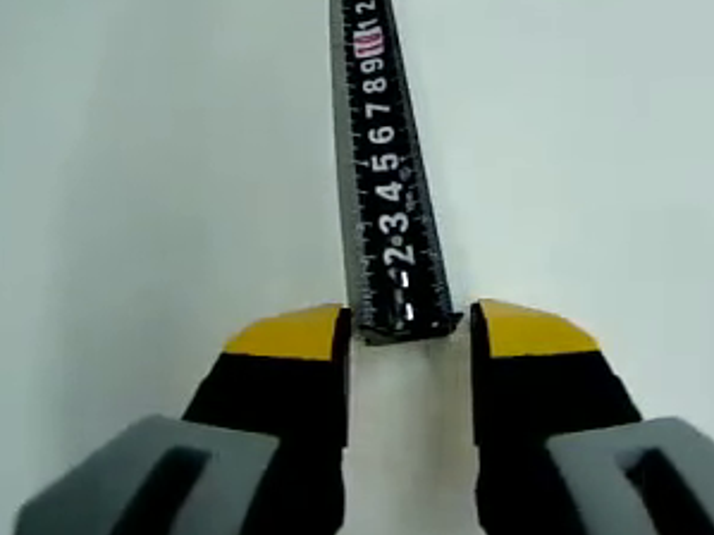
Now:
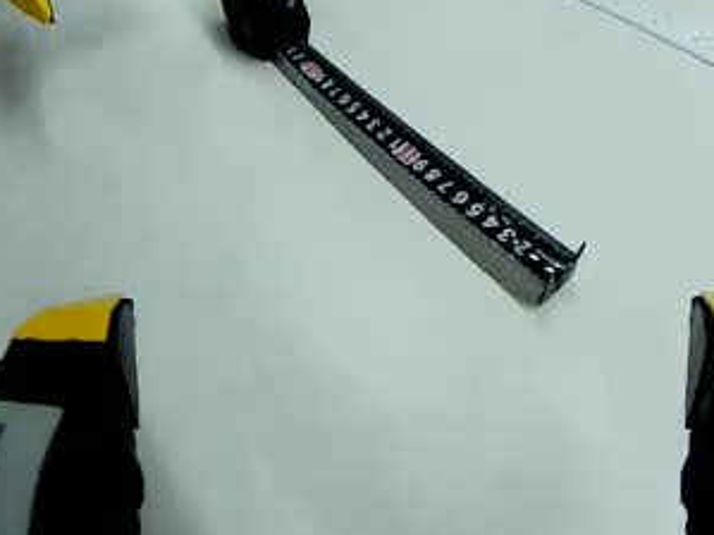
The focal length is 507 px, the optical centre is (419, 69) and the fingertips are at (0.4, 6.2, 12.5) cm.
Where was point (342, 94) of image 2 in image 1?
out of view
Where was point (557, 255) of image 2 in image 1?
[430, 300]
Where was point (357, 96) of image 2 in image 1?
out of view
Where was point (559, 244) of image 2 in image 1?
[442, 287]
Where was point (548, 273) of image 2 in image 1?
[404, 315]
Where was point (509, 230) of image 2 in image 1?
[403, 218]
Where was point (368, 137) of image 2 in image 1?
[345, 3]
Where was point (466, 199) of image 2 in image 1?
[387, 141]
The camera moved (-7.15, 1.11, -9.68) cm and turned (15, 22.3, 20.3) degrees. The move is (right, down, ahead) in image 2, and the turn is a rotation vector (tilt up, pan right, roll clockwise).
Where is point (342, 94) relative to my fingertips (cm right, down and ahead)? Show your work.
Match in image 1: out of view, so can't triangulate
Depth ≈ 29.5 cm
Right of the camera = (x − centre x) × depth / focal length = (342 − 419) × 29.5 / 507 = -4.5 cm
Down from the camera = (y − centre y) × depth / focal length = (94 − 69) × 29.5 / 507 = 1.5 cm
Offset = (right, down, depth) − fingertips = (-4.5, 1.5, 29.5) − (0.4, 6.2, 12.5) = (-4.9, -4.7, 17.0) cm
Would closing now pinch that exact spot? no
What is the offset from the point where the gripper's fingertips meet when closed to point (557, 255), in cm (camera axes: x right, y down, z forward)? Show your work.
Match in image 1: (430, 300)
Lens distortion: large, but it mostly cancels out here
Without the rotation = (430, 300) rotated by (-15, -22.3, -20.3) degrees = (340, 514)
Shift in y = 514 − 255 = 259 px
Pixels from centre = 514 − 69 = 445 px
Depth = (focal length × move down − pixels from centre × move ahead) / shift = (507 × 1.11 − 445 × (-9.68)) / 259 = (562.77 − (-4307.6)) / 259 = 4870.37 / 259 = 18.8 cm
Right of the camera ≈ 5.5 cm
Down from the camera ≈ 7.5 cm
Offset = (right, down, depth) − fingertips = (5.5, 7.5, 18.8) − (0.4, 6.2, 12.5) = (5.1, 1.3, 6.3) cm
Would closing now pinch that exact spot? no
